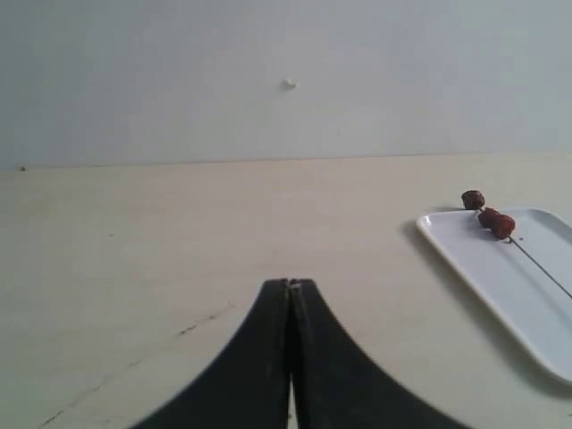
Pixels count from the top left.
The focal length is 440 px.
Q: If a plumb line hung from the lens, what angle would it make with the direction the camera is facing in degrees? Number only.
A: 60
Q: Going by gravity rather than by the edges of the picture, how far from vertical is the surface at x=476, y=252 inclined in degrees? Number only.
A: 89
